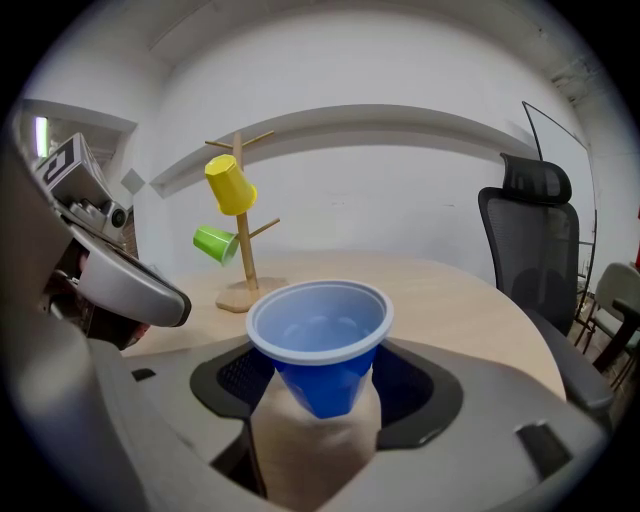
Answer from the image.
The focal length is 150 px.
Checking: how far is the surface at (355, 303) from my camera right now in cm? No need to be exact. About 10 cm.
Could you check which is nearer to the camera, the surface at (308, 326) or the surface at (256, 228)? I'd say the surface at (308, 326).
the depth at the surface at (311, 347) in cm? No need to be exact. Estimated at 11 cm.
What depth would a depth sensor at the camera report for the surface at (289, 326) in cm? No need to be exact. The depth is 11 cm.
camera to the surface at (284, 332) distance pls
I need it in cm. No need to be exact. Roughly 10 cm.
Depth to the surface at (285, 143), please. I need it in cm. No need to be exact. It's roughly 77 cm from the lens.
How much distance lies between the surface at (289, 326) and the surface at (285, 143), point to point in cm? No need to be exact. That's roughly 101 cm.
